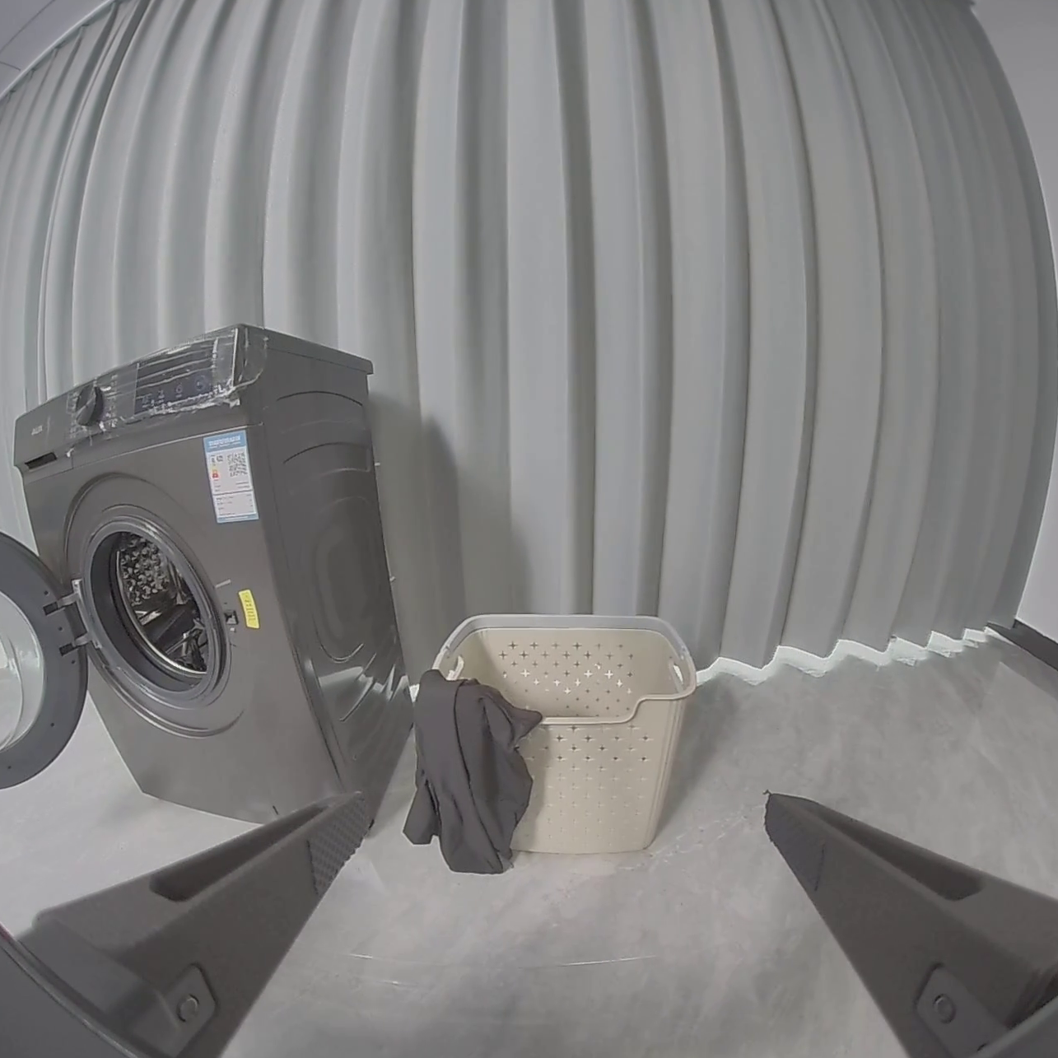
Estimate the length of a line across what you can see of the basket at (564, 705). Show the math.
Physical span ≈ 43.0 cm
Edges: (563, 854), (566, 616)
Span in pixels = √((566 − 563)² + (854 − 616)²) = 238 px
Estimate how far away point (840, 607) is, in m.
1.159
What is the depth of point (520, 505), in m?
1.081
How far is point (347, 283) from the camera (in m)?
0.836
